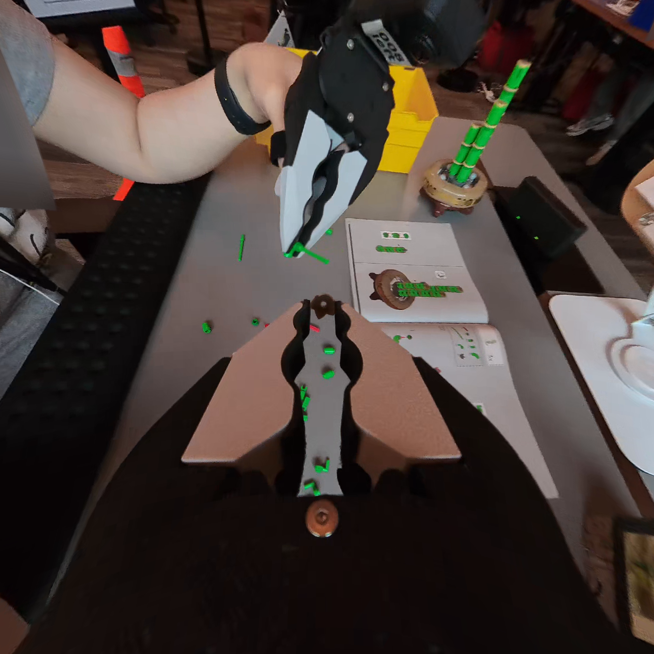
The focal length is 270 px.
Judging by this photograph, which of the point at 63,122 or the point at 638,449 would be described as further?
the point at 63,122

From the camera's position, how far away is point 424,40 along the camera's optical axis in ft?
0.516

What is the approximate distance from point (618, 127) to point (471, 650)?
116.20 inches

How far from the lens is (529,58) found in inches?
108.30

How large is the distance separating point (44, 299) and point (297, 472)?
346 millimetres

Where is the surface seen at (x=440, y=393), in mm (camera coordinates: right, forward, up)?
(34, 81, -20)

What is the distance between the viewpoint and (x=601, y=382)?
1.062 feet

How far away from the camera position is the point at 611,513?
257mm

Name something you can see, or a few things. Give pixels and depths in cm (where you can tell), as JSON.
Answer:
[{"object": "open instruction booklet", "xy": [414, 269], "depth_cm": 39.6}, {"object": "green rod", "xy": [311, 255]}, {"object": "partly built bamboo model", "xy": [460, 177], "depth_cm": 42.1}, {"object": "white tray", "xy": [601, 354], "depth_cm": 34.5}, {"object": "yellow bin", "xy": [410, 106]}]

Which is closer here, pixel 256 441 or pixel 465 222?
pixel 256 441

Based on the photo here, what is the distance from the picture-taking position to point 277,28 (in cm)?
118.4

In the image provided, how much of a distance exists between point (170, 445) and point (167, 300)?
31.7cm

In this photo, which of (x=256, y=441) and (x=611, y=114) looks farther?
(x=611, y=114)

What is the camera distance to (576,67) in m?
2.587

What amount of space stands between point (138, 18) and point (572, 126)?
312.7 centimetres

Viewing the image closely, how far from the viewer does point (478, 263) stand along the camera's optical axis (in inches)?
16.33

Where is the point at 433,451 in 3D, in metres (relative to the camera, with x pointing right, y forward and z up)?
(0.025, 0.065, -0.030)

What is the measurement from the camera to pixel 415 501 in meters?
0.052
